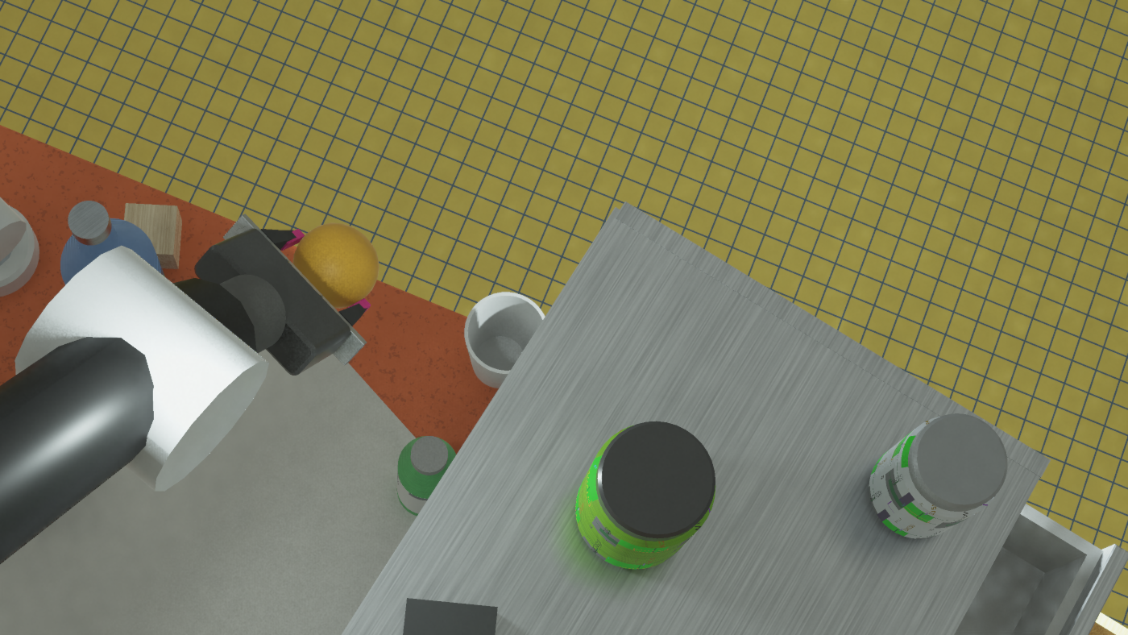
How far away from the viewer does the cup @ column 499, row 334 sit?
It's roughly 1.81 m from the lens.
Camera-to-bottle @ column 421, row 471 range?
Roughly 1.62 m.
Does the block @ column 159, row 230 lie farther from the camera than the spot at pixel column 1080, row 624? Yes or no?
yes
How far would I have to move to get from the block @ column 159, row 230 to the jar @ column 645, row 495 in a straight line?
Best guess: 0.76 m.
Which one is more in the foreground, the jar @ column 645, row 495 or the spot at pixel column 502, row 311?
The jar @ column 645, row 495, I think.
